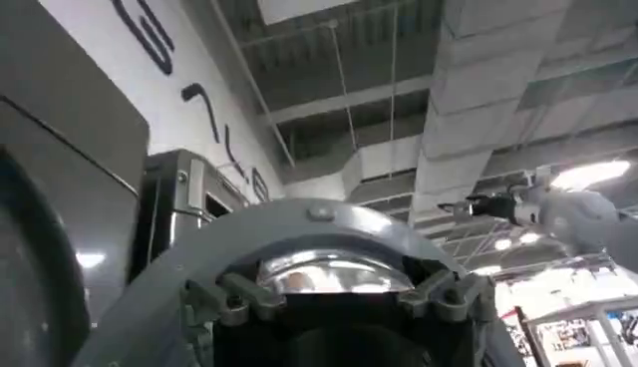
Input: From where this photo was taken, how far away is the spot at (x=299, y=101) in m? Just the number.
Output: 4.67
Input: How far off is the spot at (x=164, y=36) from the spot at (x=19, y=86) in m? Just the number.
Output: 2.43
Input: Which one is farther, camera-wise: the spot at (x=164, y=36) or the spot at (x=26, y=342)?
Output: spot at (x=164, y=36)
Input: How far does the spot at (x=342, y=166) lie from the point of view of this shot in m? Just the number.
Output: 5.52
